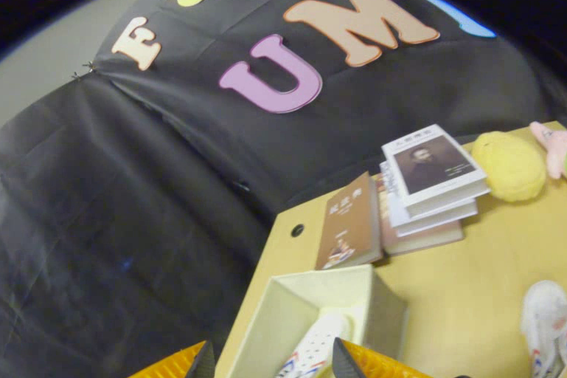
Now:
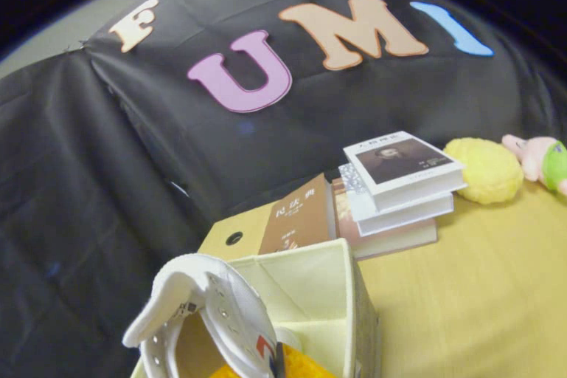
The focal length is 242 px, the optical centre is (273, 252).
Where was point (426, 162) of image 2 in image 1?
[452, 169]
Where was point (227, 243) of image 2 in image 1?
[292, 234]
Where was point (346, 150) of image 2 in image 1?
[385, 148]
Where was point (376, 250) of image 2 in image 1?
[411, 247]
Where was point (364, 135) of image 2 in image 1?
[401, 125]
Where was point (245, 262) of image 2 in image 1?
[309, 274]
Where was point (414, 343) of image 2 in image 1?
[432, 327]
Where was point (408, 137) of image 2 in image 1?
[439, 134]
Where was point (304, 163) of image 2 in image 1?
[350, 152]
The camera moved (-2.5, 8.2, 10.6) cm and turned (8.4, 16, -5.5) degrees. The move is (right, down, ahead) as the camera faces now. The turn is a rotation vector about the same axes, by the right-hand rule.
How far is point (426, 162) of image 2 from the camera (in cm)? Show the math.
Match in image 1: (452, 169)
Lens distortion: too large to triangulate
Estimated depth ≈ 32.6 cm
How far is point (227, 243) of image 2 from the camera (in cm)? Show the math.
Match in image 1: (292, 234)
Lens distortion: small
Without the rotation = (292, 234) rotated by (-8.4, -16, 5.5) degrees = (224, 268)
Shift in y = 268 - 243 = 25 px
Pixels from centre = 268 - 252 = 16 px
Depth = (focal length * move down - pixels from centre * move ahead) / shift = (242 * 8.2 - 16 * 10.6) / 25 = (1984.4 - 169.6) / 25 = 1814.8 / 25 = 72.6 cm
